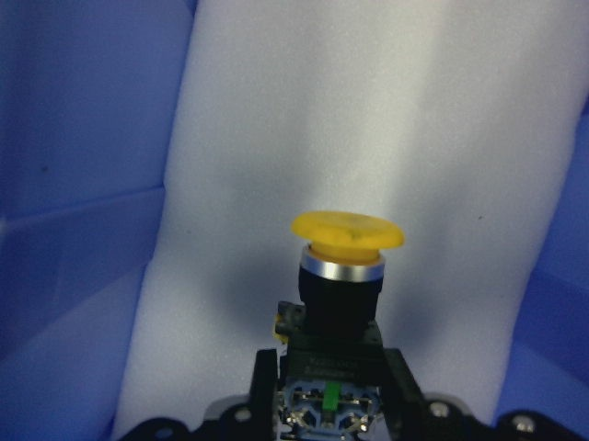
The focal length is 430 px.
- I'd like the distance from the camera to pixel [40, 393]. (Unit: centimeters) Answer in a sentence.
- From where the picture was taken, pixel [40, 393] is about 11.4 centimeters away.
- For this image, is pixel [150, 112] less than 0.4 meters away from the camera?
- Yes.
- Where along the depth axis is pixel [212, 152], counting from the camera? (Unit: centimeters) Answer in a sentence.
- Measured from the camera, pixel [212, 152] is 18.3 centimeters away.
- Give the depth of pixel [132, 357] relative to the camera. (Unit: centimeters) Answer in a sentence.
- In camera coordinates, pixel [132, 357] has a depth of 19.2 centimeters.
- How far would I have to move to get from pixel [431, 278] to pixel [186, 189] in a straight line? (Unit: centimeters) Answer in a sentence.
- Pixel [431, 278] and pixel [186, 189] are 11.7 centimeters apart.
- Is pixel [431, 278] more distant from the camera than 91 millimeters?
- Yes.
